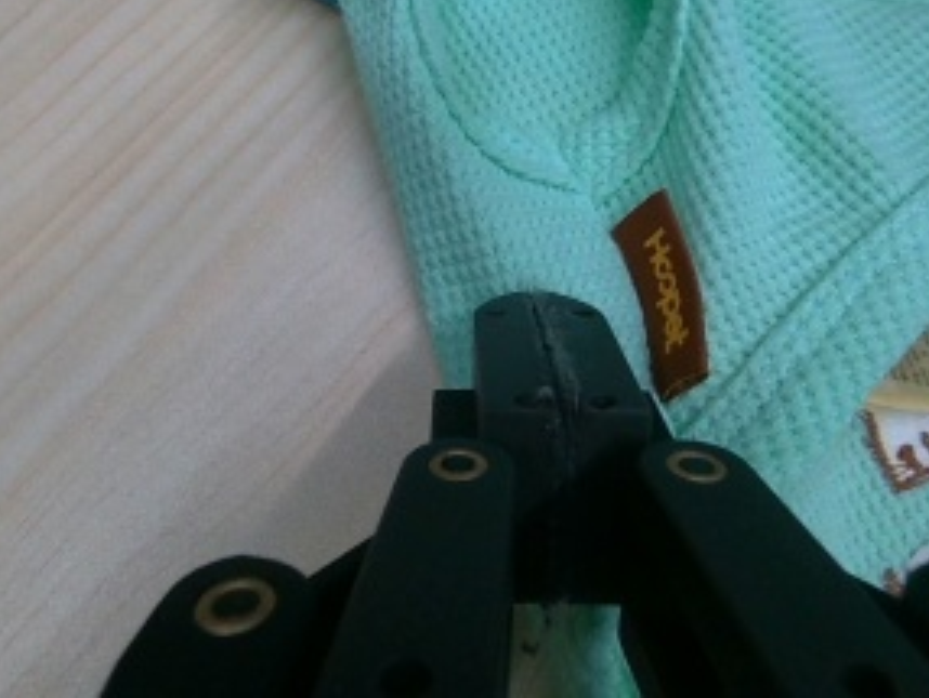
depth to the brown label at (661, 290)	9.5cm
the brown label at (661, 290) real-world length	2.7cm
